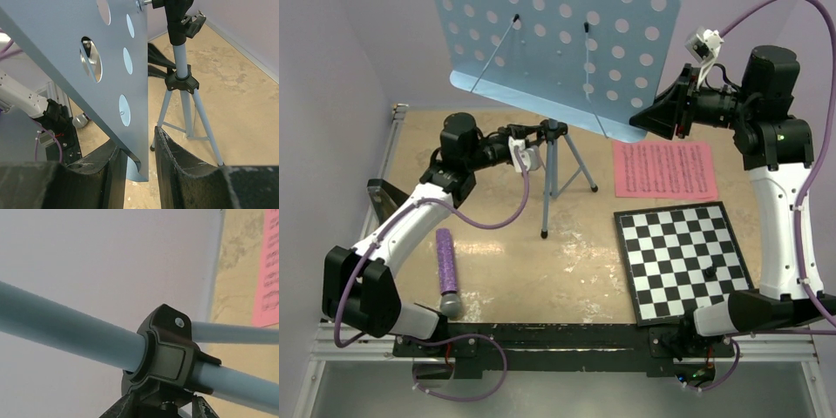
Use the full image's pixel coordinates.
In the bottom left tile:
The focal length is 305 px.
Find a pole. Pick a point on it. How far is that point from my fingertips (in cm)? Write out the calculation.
Where the fingertips would meet: at (163, 403), depth ≈ 14.8 cm
Pole: at (52, 326), depth ≈ 12.3 cm
Forward = object depth - fingertip depth = 12.3 - 14.8 = -2.5 cm
Right of the fingertips ≈ -4.4 cm
Down from the fingertips ≈ -3.5 cm
Total distance = √(forward² + right² + down²) = √((-2.5)² + (-4.4)² + (-3.5)²) = 6.2 cm
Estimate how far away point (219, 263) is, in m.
0.698
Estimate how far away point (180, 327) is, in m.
0.165
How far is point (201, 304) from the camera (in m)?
0.703
